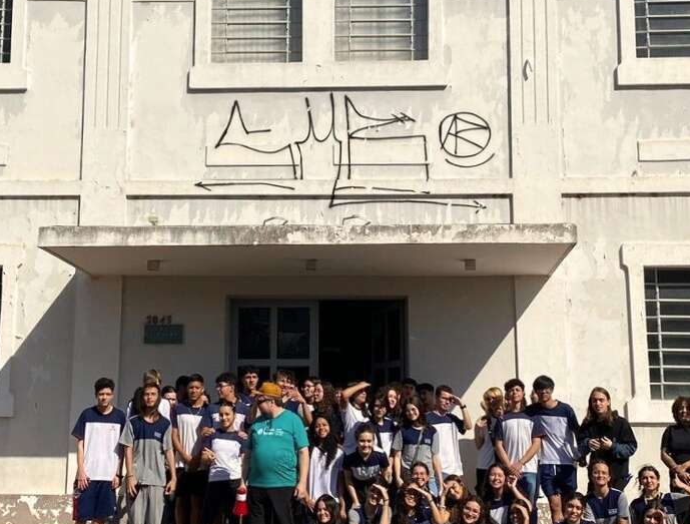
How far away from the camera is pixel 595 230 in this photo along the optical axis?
35.9ft

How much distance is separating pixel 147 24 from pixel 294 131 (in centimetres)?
202

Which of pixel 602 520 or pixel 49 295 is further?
pixel 49 295

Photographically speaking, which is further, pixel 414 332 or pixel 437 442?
pixel 414 332

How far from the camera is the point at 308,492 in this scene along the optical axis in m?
8.71

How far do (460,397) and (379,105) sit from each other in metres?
3.14

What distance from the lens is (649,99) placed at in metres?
11.0

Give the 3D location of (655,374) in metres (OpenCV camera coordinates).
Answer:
(3.17, 1.14, 10.90)

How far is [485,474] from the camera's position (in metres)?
9.27

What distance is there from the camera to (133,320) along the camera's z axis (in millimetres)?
11091

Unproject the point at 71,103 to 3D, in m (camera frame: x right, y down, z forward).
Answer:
(-2.94, -1.70, 11.25)

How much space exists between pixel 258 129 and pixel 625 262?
13.2 feet

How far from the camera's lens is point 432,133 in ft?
36.3

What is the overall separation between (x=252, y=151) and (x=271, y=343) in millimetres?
2056

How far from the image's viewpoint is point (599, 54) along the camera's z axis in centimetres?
1112

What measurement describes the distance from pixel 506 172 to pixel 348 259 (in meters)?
2.01

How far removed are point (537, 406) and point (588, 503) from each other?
108 centimetres

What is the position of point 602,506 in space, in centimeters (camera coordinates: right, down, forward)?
(199, 189, 831)

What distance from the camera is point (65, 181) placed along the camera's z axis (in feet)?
36.4

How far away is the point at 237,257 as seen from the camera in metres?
10.2
